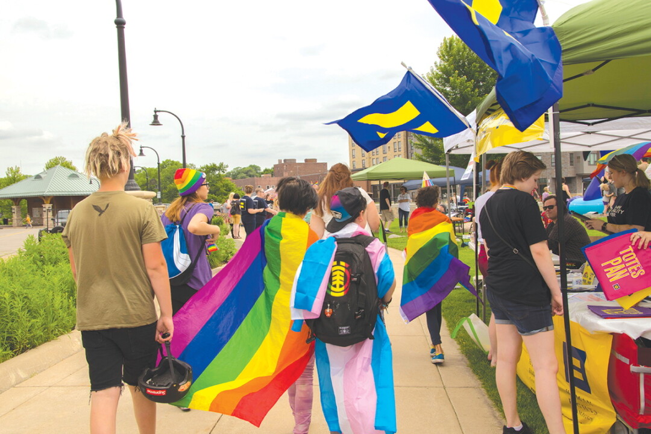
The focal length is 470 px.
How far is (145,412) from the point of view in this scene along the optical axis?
296 centimetres

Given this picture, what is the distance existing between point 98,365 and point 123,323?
261 millimetres

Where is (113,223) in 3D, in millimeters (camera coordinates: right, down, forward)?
(-1161, 38, 2596)

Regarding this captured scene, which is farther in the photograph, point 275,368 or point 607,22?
point 275,368

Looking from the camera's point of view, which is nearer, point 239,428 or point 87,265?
point 87,265

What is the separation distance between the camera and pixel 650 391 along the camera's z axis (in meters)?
2.76

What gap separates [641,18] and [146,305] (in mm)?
3263

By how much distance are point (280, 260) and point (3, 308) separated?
3368 millimetres

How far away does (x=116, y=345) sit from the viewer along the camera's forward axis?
8.82 feet

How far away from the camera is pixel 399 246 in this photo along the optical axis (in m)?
14.2

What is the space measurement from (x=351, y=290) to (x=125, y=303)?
1260 millimetres

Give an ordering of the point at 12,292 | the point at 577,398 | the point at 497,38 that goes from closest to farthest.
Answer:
the point at 497,38
the point at 577,398
the point at 12,292

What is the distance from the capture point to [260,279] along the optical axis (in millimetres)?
3668

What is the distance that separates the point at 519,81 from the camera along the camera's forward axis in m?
2.48

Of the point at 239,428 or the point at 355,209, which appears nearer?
the point at 355,209

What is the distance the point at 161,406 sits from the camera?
409cm

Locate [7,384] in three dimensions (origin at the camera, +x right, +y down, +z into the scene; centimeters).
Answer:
(-293, 155, 437)

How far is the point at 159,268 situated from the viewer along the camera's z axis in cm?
272

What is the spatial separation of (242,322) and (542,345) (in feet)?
6.89

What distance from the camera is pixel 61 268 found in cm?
708

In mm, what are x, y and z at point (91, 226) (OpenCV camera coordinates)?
(-1282, 51, 2600)

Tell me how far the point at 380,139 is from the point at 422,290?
2.05 meters

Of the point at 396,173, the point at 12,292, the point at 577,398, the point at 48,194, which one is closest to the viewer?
the point at 577,398
